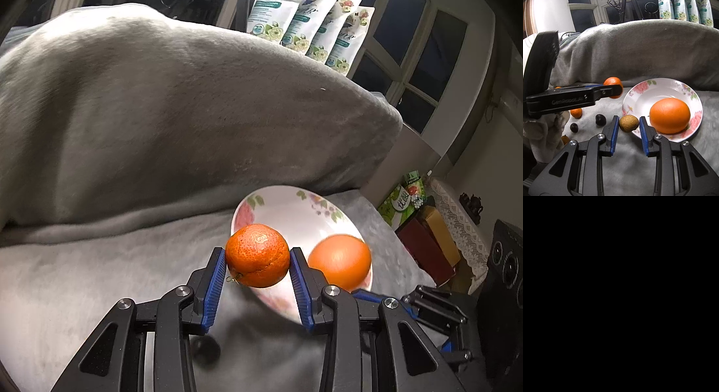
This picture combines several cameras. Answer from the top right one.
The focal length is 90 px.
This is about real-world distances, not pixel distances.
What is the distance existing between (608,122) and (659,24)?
0.26 metres

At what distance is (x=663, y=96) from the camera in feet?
0.72

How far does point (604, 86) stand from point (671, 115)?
0.356ft

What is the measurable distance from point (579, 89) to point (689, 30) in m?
0.24

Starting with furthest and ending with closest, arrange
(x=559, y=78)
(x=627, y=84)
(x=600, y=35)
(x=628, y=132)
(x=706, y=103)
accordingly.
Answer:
1. (x=559, y=78)
2. (x=627, y=84)
3. (x=600, y=35)
4. (x=706, y=103)
5. (x=628, y=132)

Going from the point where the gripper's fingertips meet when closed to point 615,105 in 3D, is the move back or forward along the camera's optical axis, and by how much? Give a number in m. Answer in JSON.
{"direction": "forward", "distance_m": 0.121}

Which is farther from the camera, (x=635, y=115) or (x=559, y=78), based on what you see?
(x=559, y=78)

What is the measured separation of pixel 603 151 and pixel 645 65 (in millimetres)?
232

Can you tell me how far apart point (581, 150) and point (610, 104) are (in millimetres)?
193

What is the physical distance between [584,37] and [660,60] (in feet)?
0.78

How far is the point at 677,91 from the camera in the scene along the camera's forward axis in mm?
205

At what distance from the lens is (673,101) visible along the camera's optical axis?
0.442 feet

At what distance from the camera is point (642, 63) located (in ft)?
0.78

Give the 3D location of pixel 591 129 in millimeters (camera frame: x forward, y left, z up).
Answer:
(211, 72, -77)

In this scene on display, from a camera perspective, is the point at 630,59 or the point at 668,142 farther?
the point at 630,59

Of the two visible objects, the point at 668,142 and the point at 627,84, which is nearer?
the point at 668,142

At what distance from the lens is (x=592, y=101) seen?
96mm

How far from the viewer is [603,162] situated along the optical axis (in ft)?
0.48

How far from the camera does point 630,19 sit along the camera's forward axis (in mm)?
1231

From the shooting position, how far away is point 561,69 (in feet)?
1.17

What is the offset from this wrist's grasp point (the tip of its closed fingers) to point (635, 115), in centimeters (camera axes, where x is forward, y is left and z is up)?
(6.2, -2.0, -0.5)

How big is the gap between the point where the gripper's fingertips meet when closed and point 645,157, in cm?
8.0

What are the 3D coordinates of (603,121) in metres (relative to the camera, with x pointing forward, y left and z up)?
(0.210, 0.040, -0.055)

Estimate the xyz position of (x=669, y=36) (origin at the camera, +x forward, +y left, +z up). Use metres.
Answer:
(0.155, -0.108, 0.140)

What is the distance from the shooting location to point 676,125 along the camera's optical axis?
120 millimetres

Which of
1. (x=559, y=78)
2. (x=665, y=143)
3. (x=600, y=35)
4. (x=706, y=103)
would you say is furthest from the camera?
(x=559, y=78)

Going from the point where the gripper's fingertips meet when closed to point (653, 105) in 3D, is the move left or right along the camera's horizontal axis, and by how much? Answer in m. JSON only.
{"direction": "right", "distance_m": 0.047}
